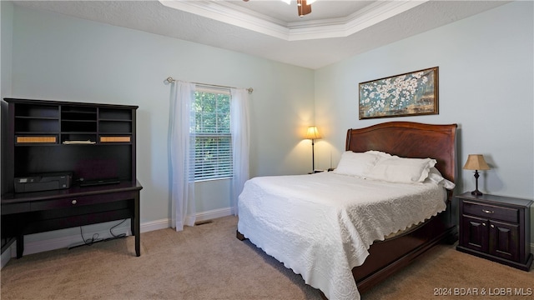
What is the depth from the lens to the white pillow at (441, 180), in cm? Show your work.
Opposite edges: (429, 172), (455, 186)
Real size across the view ≈ 33.1 cm
Size in pixels = sqrt((455 - 429)^2 + (186 - 172)^2) = 30 px
Focal length ≈ 240 px
Depth = focal length * real size / size in pixels = 240 * 33.1 / 30 = 264.8 cm
